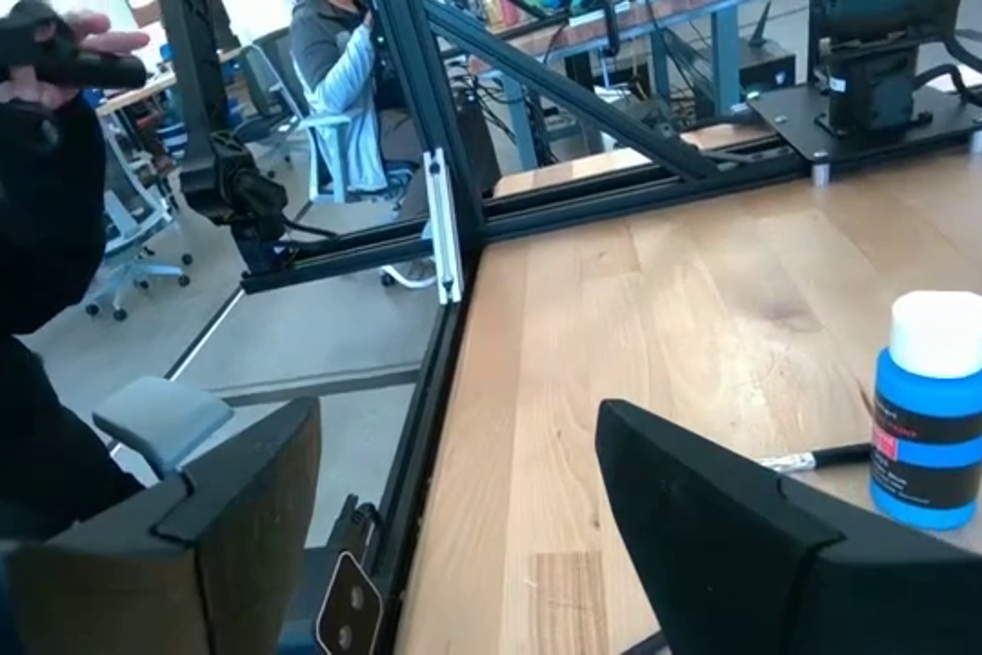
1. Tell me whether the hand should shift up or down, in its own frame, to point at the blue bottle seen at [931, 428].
Down.
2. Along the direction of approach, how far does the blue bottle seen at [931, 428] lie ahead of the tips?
Approx. 9.3 cm.
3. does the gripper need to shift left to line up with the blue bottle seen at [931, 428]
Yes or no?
No.
